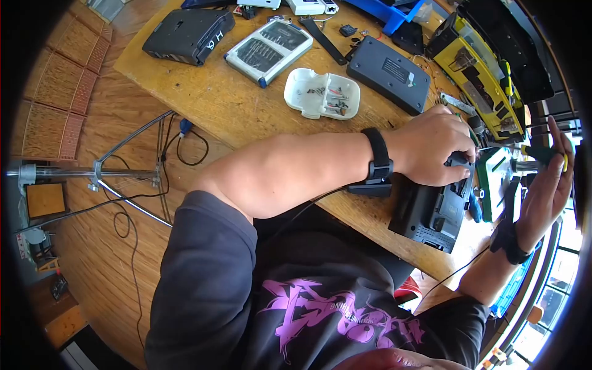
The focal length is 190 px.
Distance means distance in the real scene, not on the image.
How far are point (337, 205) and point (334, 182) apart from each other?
0.08 m

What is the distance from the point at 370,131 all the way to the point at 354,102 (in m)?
0.08

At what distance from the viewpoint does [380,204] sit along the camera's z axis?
31.6cm

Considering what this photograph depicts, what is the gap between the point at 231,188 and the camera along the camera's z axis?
23.1 centimetres

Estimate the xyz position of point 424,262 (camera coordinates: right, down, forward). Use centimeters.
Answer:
(27.9, 16.4, 32.4)

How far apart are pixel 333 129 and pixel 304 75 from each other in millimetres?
107

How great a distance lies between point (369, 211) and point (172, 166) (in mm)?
1157

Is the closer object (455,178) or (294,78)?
(455,178)

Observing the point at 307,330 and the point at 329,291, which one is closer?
the point at 307,330

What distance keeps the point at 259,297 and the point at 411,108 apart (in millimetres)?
406

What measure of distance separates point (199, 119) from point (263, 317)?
1.083 feet

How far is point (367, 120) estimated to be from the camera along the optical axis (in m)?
0.31

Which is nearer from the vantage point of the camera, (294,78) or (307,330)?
(307,330)

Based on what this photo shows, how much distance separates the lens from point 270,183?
0.747 feet

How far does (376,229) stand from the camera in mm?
318

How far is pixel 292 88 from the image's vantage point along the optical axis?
28.9cm

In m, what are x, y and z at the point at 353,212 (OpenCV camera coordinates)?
(0.095, 0.043, 0.313)

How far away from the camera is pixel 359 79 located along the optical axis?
29.5 centimetres

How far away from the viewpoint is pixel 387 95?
0.29m

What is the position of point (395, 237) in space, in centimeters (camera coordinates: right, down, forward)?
(18.7, 9.7, 32.0)

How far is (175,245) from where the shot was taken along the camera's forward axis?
173 mm
